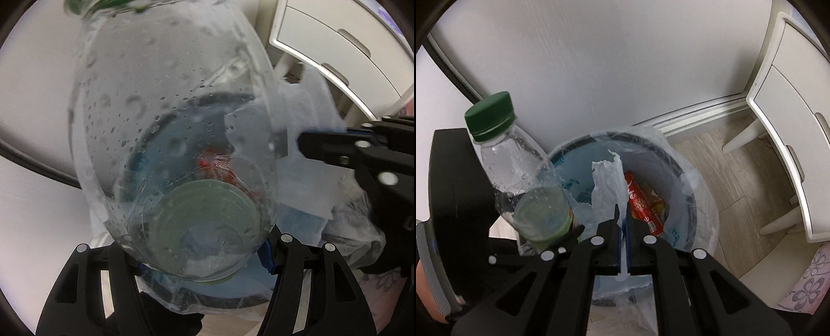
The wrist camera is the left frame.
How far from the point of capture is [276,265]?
59 millimetres

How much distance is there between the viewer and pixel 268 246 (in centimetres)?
7.2

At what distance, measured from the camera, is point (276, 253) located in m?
0.065

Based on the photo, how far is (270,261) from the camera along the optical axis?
6.4 centimetres
